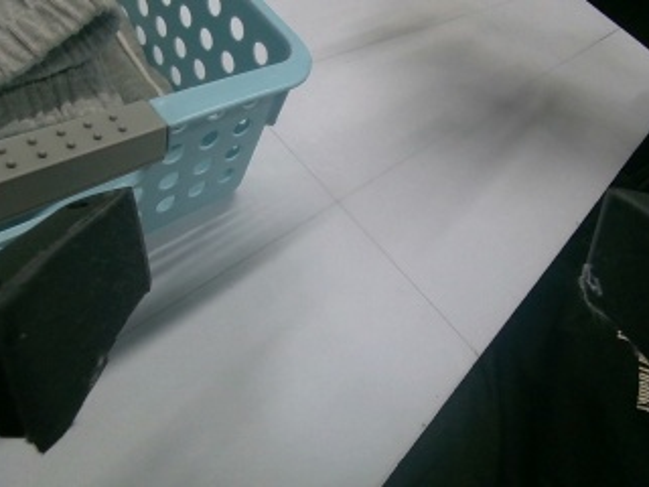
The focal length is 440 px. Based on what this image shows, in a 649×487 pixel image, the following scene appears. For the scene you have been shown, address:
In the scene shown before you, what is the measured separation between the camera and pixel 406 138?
11.18 inches

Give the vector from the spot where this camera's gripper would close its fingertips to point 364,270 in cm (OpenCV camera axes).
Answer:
(1.2, 1.8, 11.2)

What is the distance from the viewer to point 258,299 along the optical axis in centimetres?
19.2

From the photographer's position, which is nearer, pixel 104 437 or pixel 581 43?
pixel 104 437

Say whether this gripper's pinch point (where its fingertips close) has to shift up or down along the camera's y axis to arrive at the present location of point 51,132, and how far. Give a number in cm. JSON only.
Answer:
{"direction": "up", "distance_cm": 2.1}

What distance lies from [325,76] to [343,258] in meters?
0.137

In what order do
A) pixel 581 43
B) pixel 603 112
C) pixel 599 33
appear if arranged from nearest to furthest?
pixel 603 112
pixel 581 43
pixel 599 33

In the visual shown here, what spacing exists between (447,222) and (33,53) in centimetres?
20.9

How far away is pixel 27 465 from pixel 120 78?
0.497 feet

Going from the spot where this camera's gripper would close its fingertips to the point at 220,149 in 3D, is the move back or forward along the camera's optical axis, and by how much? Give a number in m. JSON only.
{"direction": "forward", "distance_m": 0.061}

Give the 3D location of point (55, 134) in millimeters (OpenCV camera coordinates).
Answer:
(-63, -26, 105)

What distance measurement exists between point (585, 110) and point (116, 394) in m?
0.433

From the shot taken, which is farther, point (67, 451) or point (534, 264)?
point (534, 264)

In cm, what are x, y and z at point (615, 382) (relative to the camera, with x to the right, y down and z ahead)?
(17.1, 8.2, 25.1)

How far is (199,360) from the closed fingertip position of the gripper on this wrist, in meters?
0.098

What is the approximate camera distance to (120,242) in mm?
75

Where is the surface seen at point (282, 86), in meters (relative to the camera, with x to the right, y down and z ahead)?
(-0.013, -0.051, 0.143)

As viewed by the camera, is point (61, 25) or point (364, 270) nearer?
point (61, 25)

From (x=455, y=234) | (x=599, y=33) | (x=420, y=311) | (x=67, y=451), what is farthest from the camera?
(x=599, y=33)

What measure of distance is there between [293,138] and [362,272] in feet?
0.287

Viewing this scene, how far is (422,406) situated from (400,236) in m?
0.089

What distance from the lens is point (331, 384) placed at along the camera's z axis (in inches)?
7.23

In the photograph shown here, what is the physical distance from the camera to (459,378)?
207mm

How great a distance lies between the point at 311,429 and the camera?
172 millimetres

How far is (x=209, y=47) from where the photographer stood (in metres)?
0.186

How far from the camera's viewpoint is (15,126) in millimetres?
161

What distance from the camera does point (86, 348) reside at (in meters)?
0.068
